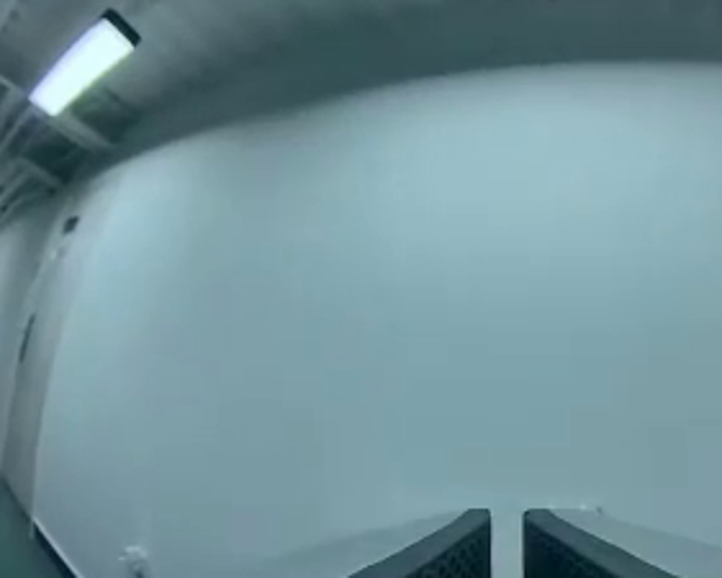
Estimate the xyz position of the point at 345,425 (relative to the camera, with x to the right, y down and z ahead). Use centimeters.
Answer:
(-4.6, 32.0, 91.3)

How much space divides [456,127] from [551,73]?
0.323m

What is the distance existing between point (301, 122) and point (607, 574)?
5.183 feet

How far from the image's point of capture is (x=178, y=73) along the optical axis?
209.2 cm

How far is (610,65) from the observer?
0.865m

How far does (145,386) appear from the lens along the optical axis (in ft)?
4.681

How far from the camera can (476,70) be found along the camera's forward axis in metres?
1.106

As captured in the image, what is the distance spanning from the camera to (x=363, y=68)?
1.402 metres

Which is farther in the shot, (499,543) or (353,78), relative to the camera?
(353,78)

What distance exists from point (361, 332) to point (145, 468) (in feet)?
3.195

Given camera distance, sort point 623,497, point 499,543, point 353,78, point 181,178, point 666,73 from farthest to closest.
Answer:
1. point 181,178
2. point 353,78
3. point 666,73
4. point 499,543
5. point 623,497

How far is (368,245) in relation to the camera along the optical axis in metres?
1.063

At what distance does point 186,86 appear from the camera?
217.8 cm

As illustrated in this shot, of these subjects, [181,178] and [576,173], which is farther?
[181,178]

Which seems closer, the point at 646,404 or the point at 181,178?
the point at 646,404

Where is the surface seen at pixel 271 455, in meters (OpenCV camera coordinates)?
(-0.252, 0.428, 1.004)

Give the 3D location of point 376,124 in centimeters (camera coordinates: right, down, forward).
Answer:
(3.0, -52.7, 123.4)

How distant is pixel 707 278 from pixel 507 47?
0.946 metres

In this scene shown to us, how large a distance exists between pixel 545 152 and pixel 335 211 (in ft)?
2.023

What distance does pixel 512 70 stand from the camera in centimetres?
103.3

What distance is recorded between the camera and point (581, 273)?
0.727 meters

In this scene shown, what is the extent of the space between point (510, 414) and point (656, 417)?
0.293 metres

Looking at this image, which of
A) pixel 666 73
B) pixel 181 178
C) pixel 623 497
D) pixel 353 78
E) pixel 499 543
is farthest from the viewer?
pixel 181 178
